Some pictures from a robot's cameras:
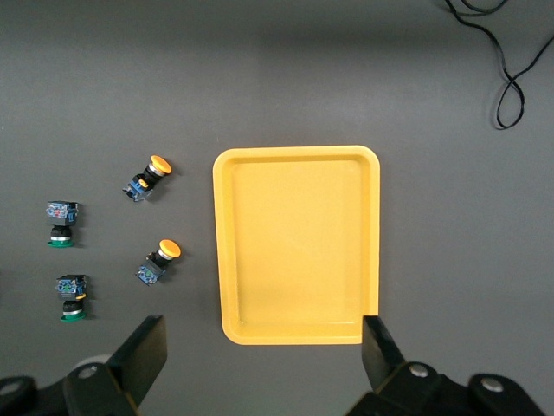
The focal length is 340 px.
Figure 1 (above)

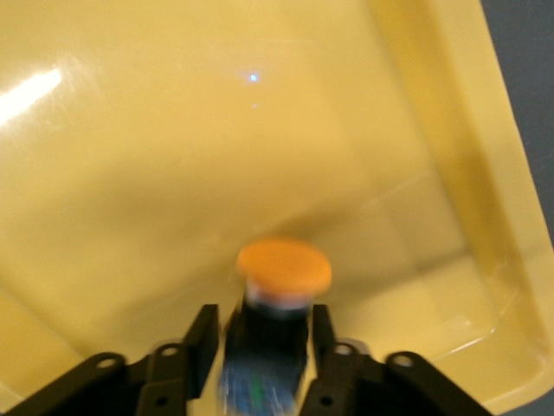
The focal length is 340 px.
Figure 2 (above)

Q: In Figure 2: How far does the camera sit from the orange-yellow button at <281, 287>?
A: Its depth is about 13 cm.
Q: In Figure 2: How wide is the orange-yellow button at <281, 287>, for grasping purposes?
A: About 4 cm, judging by the image.
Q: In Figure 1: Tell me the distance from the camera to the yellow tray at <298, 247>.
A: 58 cm or so.
